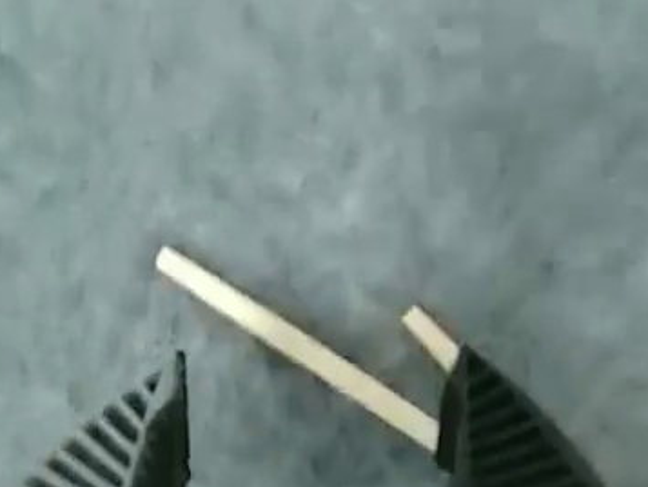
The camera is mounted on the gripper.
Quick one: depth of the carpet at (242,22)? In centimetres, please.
I'd estimate 17.0 centimetres.

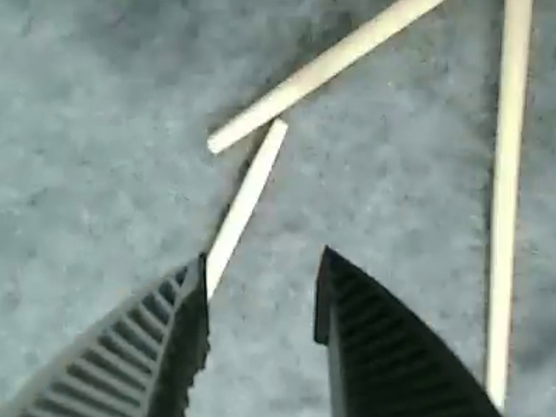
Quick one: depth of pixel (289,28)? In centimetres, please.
I'd estimate 15.5 centimetres.

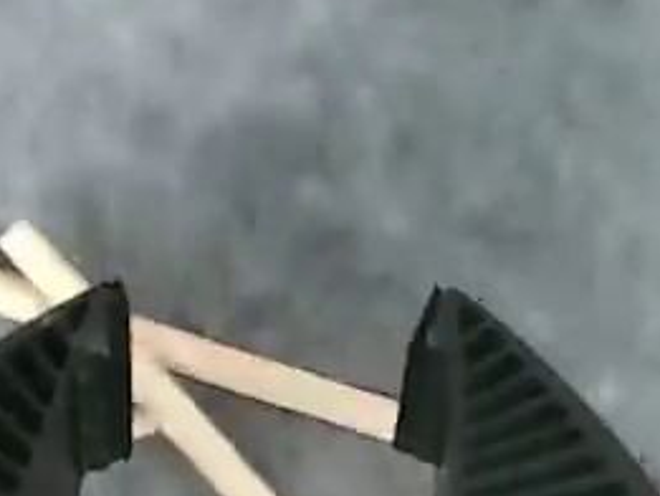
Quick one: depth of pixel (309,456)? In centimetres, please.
I'd estimate 16.8 centimetres.

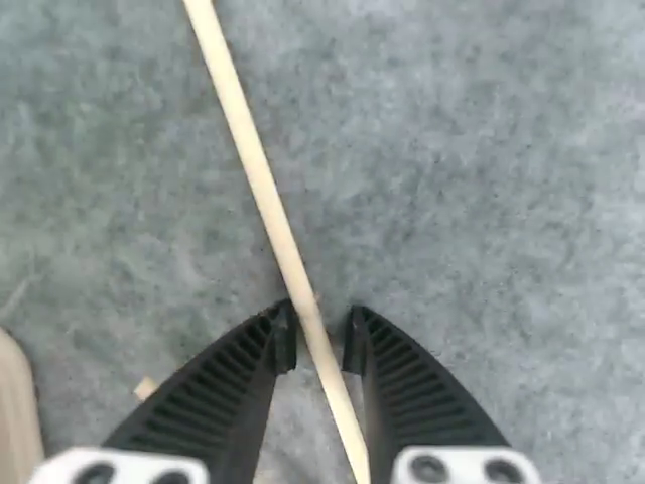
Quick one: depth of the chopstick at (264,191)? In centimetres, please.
I'd estimate 12.0 centimetres.

